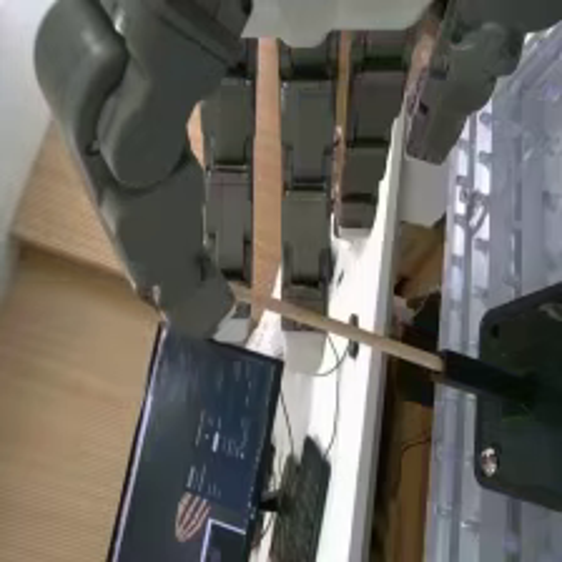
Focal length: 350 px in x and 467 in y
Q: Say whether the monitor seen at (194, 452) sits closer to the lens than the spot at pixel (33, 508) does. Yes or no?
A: Yes.
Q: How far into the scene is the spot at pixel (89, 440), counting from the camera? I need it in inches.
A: Around 92.7 in.
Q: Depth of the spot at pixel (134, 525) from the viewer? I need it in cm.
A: Around 81.4 cm.
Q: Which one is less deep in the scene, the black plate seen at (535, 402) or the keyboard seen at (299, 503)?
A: The black plate.
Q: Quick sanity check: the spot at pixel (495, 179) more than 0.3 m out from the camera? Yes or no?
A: No.
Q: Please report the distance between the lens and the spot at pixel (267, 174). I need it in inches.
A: Around 112.5 in.
